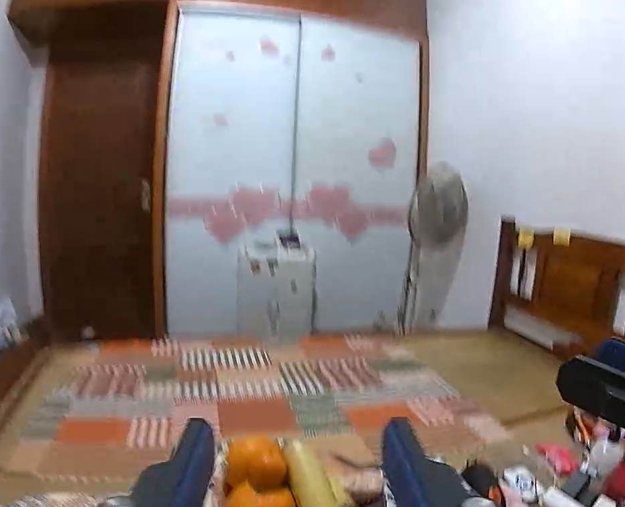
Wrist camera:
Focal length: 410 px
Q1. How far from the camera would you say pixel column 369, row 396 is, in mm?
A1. It's 1063 mm away.

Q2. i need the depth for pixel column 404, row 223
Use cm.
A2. The depth is 248.3 cm.

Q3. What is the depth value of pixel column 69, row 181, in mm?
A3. Around 2445 mm.

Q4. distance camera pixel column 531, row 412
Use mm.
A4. Maybe 974 mm.

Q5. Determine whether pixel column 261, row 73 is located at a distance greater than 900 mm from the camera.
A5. Yes

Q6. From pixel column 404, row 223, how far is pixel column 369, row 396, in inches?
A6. Just about 62.3 in.

